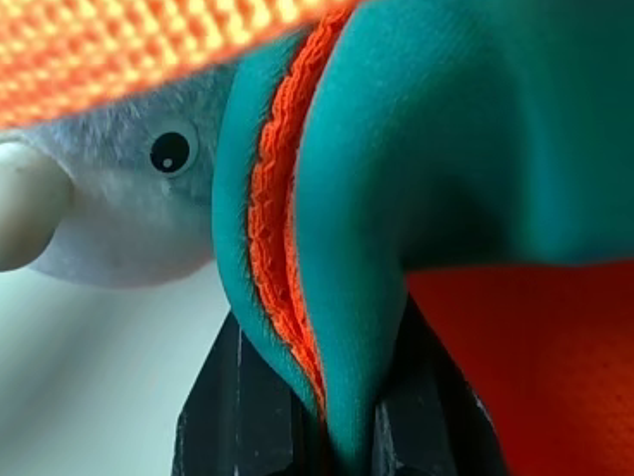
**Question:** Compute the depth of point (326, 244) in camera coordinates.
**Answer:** 8.3 cm

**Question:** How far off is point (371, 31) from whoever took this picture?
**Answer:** 8.1 cm

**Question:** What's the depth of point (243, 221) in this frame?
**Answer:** 8.5 cm

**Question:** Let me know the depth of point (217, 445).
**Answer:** 8.2 cm

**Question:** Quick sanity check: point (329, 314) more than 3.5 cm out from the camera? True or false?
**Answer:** true

